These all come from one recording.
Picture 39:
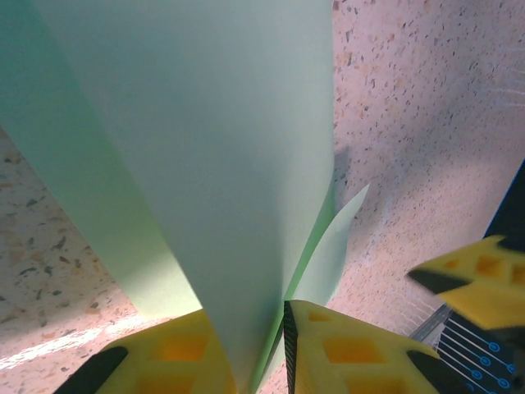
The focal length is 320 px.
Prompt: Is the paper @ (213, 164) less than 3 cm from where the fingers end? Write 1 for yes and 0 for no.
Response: 0

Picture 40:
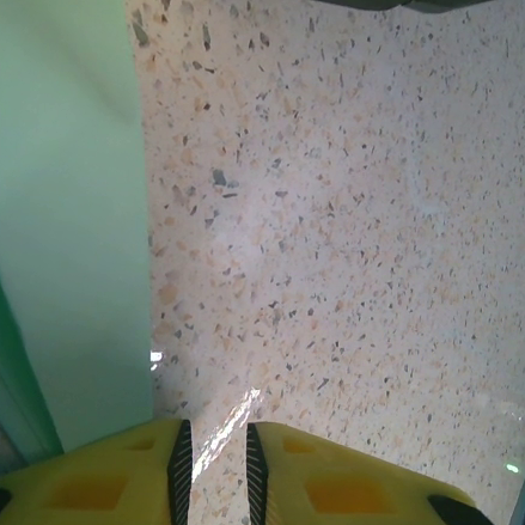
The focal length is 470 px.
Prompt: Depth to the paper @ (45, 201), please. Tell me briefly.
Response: That's 7.3 cm.

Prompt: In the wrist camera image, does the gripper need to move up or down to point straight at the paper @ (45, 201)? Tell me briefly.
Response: Move the hand up.

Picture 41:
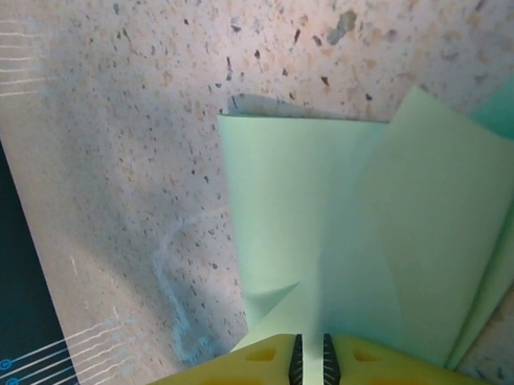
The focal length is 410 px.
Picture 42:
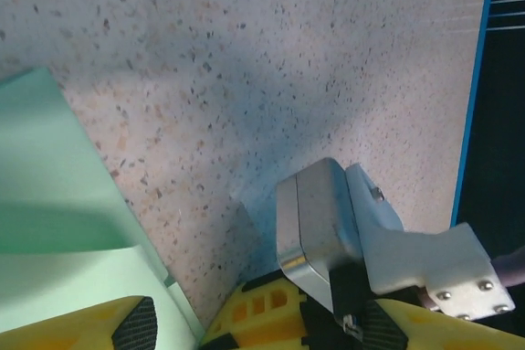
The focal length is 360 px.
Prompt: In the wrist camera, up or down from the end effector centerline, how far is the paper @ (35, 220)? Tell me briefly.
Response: I'd say 1.2 cm up.

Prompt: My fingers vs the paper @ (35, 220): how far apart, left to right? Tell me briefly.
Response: That's 7.1 cm to the left.

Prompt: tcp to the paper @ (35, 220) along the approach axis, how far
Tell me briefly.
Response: About 2.5 cm.

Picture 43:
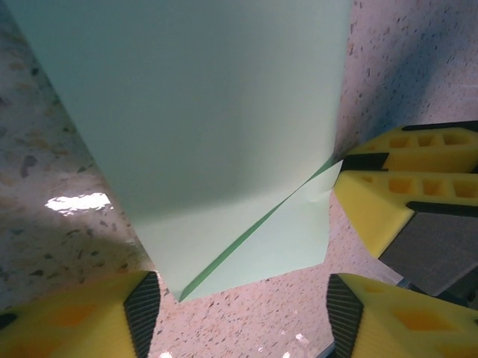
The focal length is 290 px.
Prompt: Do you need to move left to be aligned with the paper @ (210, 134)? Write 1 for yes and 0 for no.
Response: 1

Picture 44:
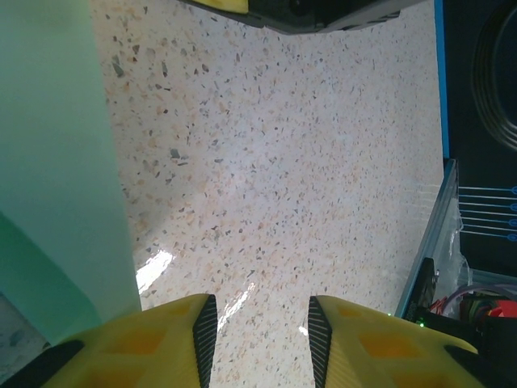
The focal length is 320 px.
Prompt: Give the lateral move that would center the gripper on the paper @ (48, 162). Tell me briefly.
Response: Maybe 5.6 cm to the left.

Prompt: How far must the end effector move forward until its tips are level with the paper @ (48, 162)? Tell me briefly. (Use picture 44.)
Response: 0.8 cm or so.

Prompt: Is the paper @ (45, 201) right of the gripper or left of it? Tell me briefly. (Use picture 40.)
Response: Confirmed: left.

